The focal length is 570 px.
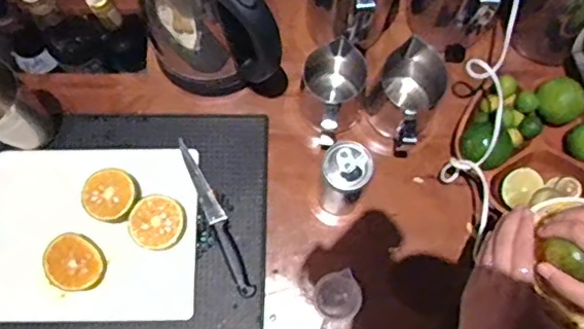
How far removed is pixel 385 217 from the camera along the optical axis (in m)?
0.723

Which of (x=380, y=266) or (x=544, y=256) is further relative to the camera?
(x=380, y=266)

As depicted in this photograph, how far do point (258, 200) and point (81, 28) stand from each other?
0.343 m

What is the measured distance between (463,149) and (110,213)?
43.1cm

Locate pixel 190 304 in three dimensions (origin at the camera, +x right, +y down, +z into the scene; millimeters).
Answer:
(-121, 167, 685)

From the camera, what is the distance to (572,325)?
578 mm

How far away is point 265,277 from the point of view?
70.4cm

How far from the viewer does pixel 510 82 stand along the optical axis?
0.711 meters

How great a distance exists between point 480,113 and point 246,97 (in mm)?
303

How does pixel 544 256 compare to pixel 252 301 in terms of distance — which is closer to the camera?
pixel 544 256

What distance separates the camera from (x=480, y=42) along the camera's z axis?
29.10 inches

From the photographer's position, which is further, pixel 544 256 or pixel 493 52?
pixel 493 52

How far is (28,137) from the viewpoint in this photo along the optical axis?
709 millimetres

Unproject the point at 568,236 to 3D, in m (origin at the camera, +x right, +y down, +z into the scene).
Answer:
(0.256, 0.067, 0.532)

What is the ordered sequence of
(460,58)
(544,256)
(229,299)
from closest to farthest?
(544,256) < (229,299) < (460,58)

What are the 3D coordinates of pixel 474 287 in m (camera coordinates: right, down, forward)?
(0.185, 0.125, 0.583)

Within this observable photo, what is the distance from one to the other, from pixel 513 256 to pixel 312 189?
26.7 cm

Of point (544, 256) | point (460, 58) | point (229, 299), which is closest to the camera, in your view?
point (544, 256)

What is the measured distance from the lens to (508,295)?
0.534 m

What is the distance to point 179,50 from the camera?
0.696 metres

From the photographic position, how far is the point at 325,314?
0.699 m

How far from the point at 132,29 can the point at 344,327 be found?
0.474m

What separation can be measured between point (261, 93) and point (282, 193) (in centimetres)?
13.9
